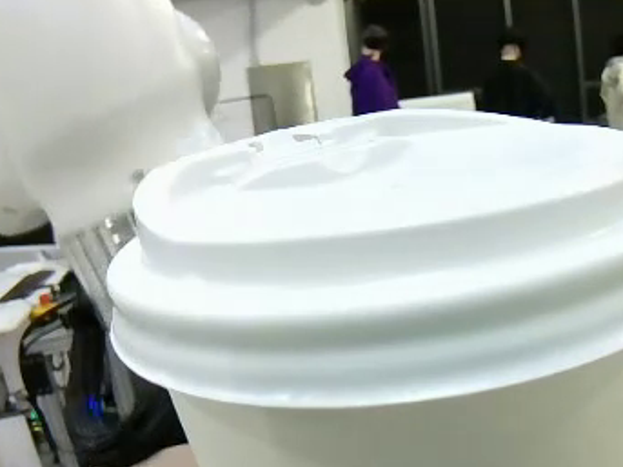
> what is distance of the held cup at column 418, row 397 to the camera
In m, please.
approx. 0.060 m
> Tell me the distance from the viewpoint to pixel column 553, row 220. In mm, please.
approx. 62 mm
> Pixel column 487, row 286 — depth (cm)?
approx. 5.9 cm
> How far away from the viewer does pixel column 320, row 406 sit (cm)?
approx. 6.2 cm
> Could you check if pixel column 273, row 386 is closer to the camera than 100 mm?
yes
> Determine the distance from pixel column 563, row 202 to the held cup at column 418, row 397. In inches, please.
approx. 0.9 in
